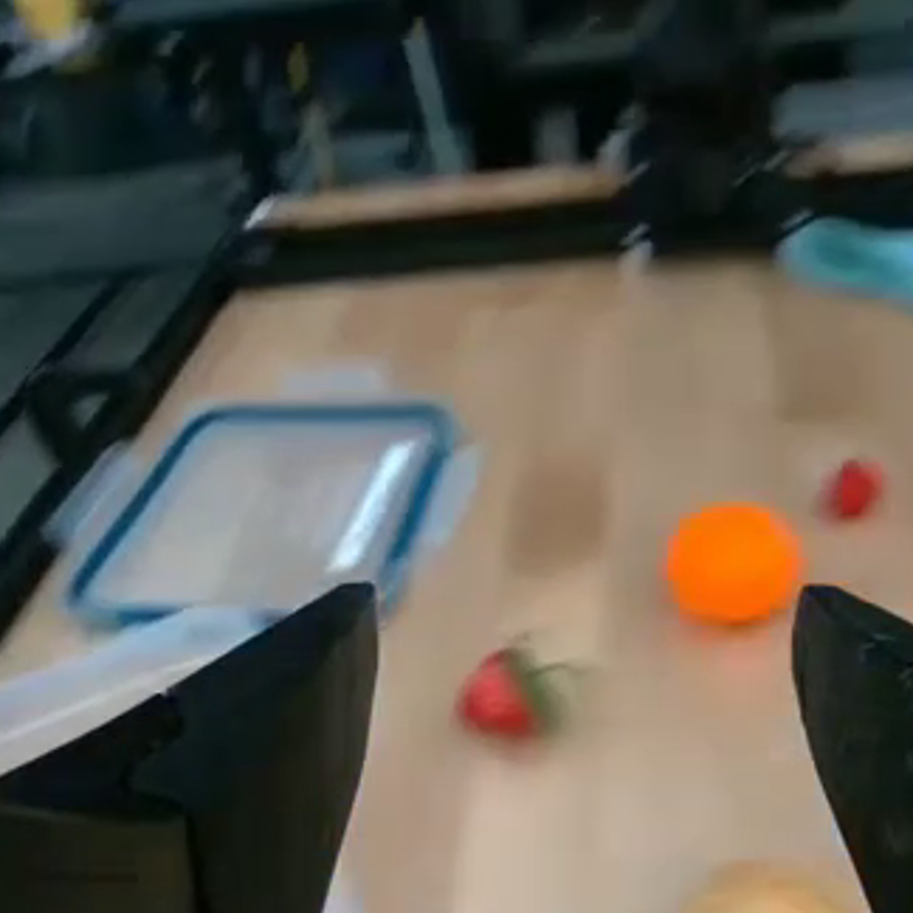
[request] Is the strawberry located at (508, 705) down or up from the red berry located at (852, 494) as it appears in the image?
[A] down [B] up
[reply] A
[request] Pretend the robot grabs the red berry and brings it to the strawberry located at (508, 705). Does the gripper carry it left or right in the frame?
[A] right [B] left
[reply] B
